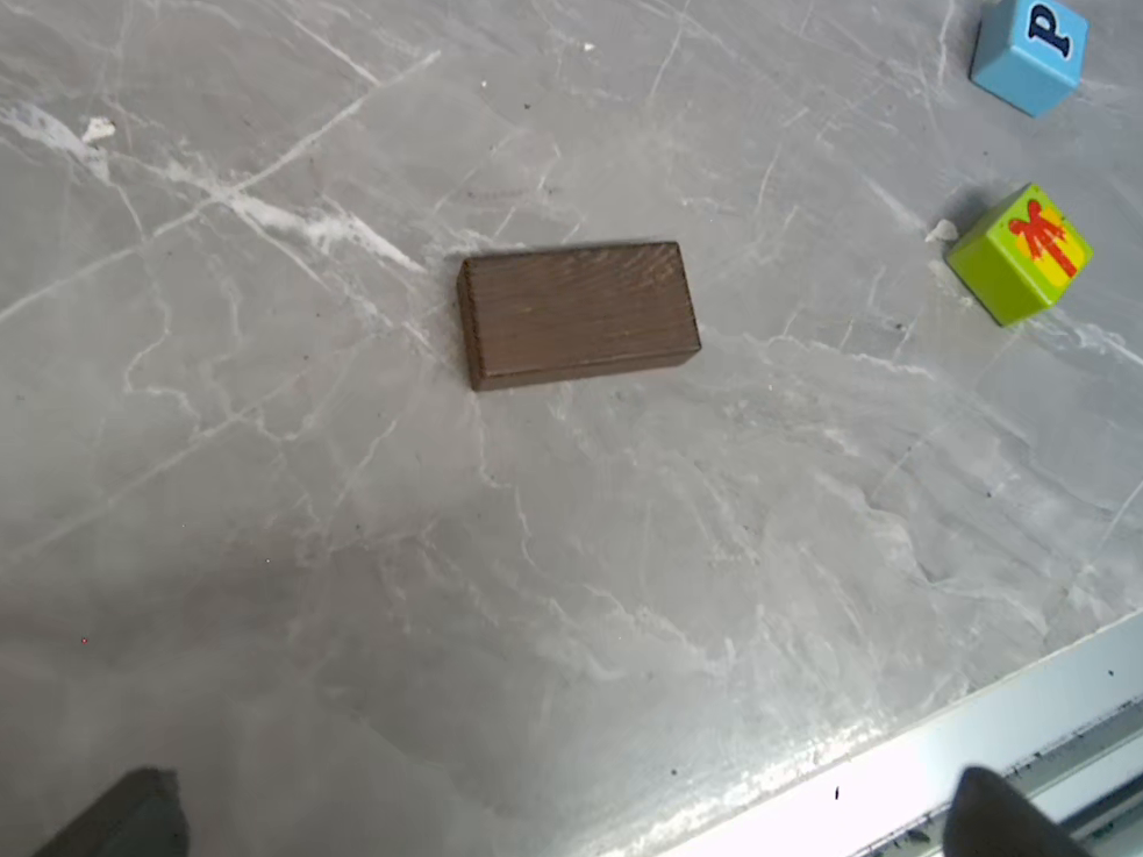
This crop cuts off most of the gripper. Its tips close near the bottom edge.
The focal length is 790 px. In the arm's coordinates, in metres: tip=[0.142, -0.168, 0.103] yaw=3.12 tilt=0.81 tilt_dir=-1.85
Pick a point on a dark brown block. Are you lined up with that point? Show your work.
Dark brown block: pixel (587, 311)
Going straight down, the gripper lands at: (451, 731)
Gap right in the image: about 0.029 m
Gap up in the image: about 0.094 m
Image right, in the arm's axes = (cos(yaw), sin(yaw)) = (cos(3.12), sin(3.12)) = (-1.000, 0.022)
Image up, in the arm's axes = (-sin(yaw), cos(yaw)) = (-0.022, -1.000)
Move = gap right * image right + gap up * image up = 0.029 * (-1.000, 0.022) + 0.094 * (-0.022, -1.000) = (-0.031, -0.093) m
Goal = tip + move = (0.142, -0.168) + (-0.031, -0.093) = (0.111, -0.261) m
Distance to move = sqrt((-0.031)^2 + (-0.093)^2) = 0.098 m
Lined up (within 0.02 m)? 0.098 >= 0.02, so no
